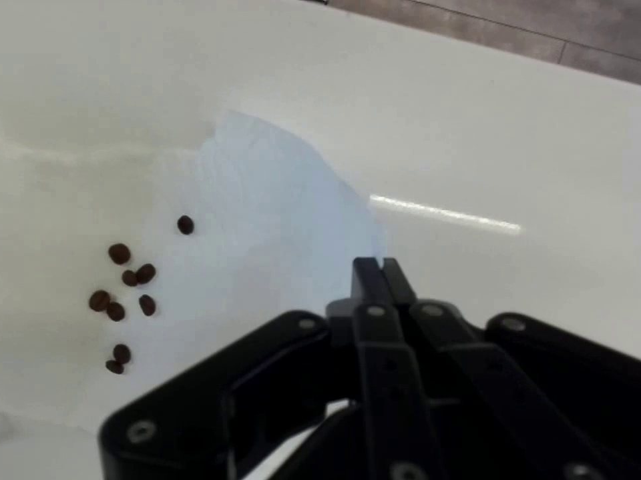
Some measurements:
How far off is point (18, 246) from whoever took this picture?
0.22 metres
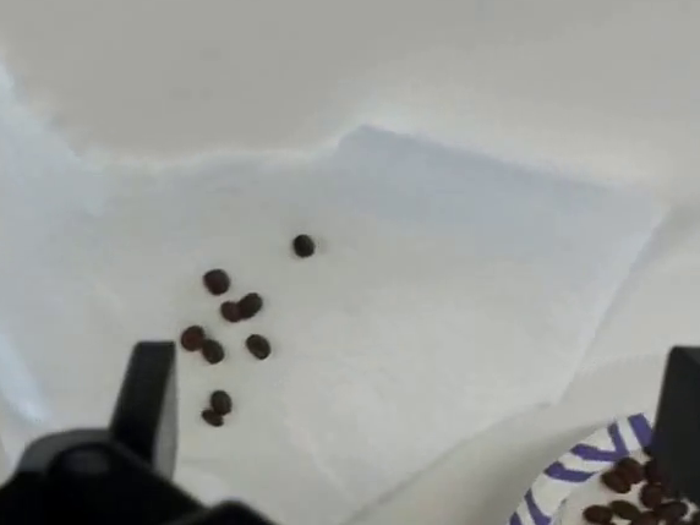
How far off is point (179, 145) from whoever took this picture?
0.31 metres
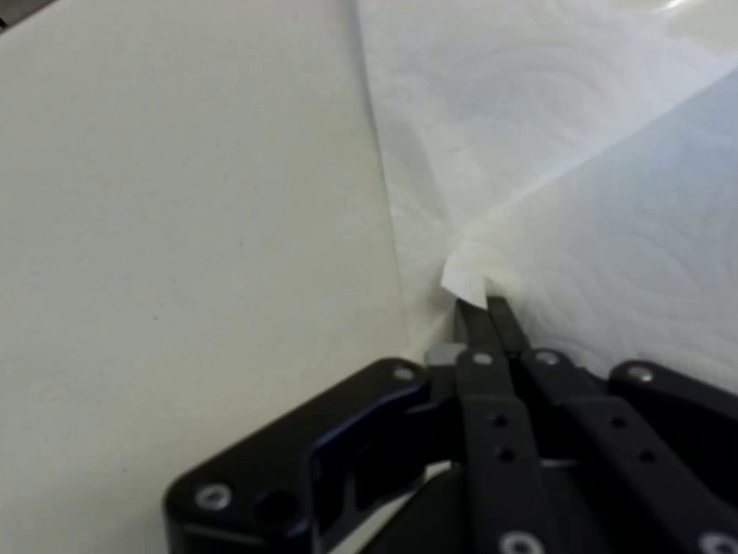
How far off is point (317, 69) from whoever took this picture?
0.15 metres
